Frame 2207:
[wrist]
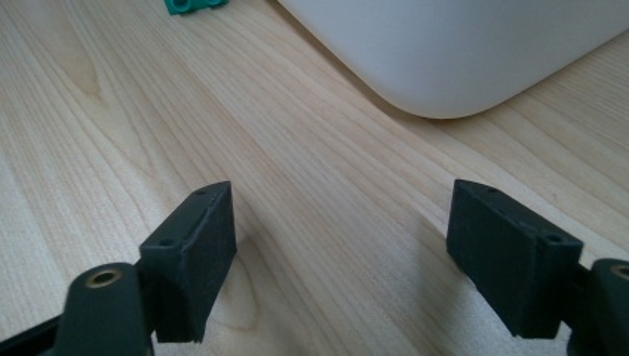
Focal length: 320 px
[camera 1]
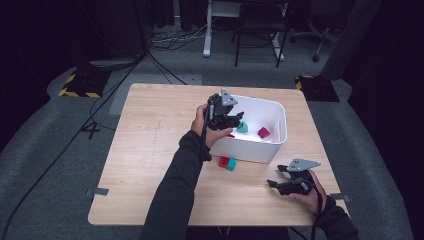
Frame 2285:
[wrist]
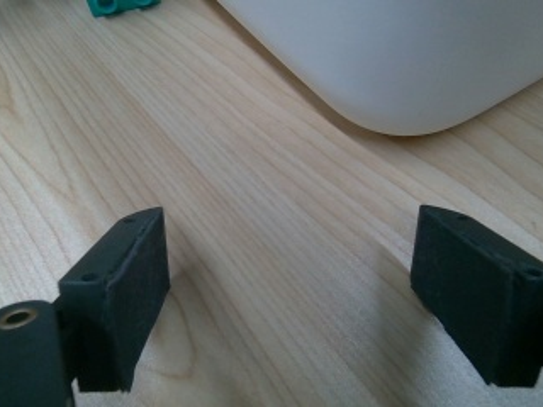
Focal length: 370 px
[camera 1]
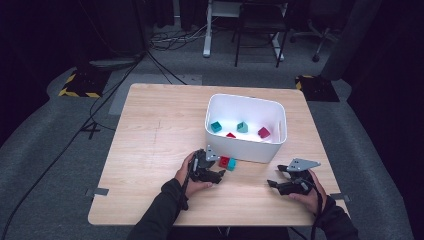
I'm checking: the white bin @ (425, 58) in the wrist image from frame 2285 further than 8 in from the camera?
No
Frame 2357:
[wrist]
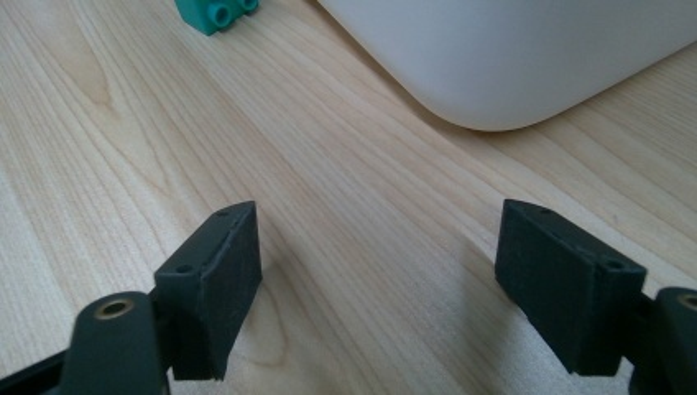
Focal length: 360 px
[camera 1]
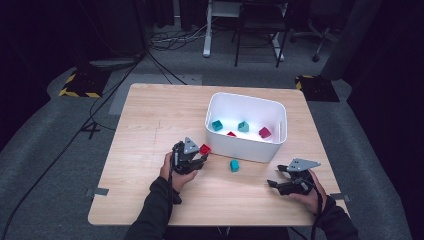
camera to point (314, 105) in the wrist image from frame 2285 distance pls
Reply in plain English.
Close to 5.5 in.
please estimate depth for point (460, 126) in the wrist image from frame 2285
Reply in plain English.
5.4 in or so.
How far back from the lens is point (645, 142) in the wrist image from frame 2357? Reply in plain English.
Roughly 5.1 in.
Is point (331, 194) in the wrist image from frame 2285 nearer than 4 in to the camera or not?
No
